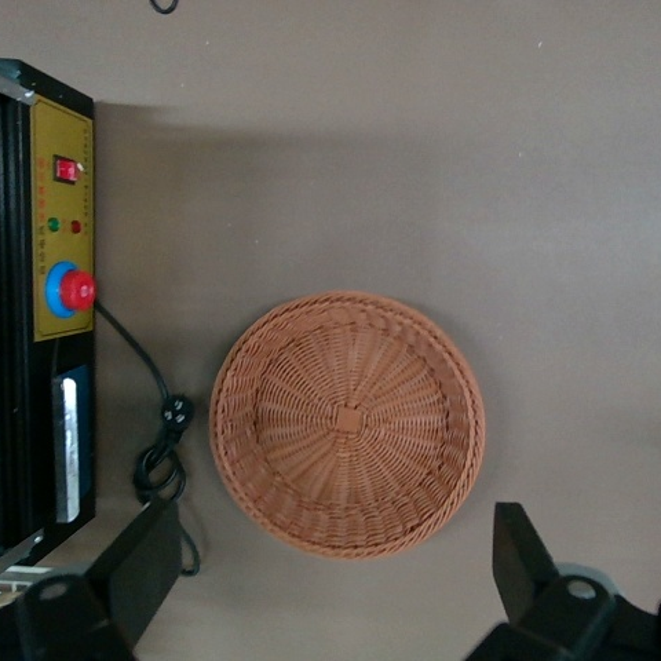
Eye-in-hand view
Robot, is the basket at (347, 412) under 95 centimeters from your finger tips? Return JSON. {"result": true}
